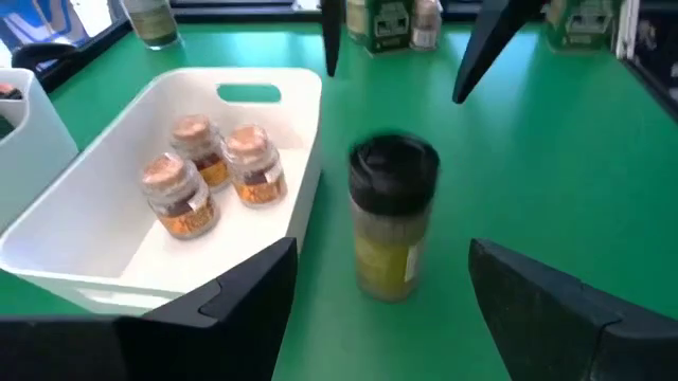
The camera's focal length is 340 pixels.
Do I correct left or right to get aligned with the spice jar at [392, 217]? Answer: right
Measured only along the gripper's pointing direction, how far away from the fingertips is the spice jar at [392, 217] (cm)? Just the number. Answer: 5.0
